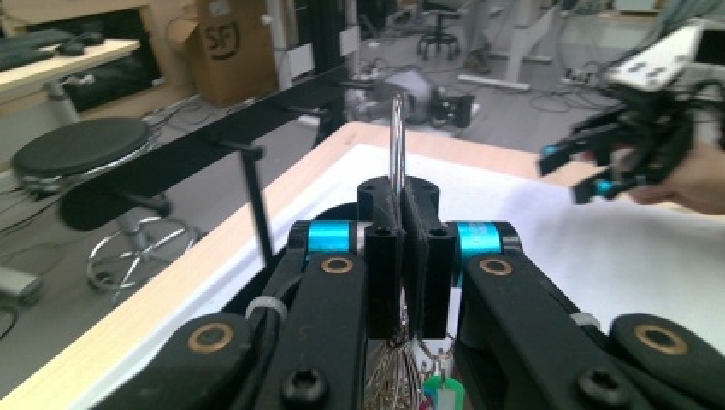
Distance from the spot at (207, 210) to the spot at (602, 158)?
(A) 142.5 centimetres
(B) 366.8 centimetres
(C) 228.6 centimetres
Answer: A
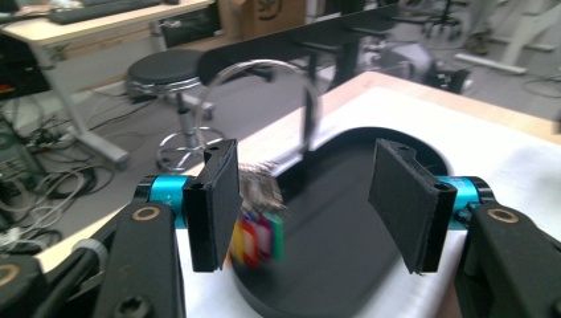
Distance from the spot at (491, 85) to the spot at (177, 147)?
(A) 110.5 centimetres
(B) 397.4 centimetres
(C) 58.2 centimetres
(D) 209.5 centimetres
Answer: D
